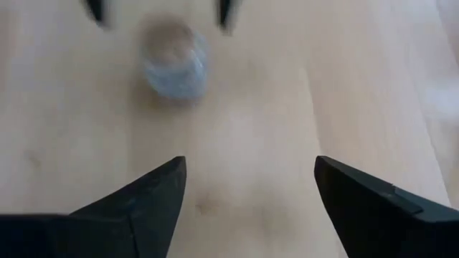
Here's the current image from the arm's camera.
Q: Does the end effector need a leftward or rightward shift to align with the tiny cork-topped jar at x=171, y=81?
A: left
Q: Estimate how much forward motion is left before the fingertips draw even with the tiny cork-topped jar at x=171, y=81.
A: approximately 48 mm
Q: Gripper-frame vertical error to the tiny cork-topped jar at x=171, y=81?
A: 33 mm up
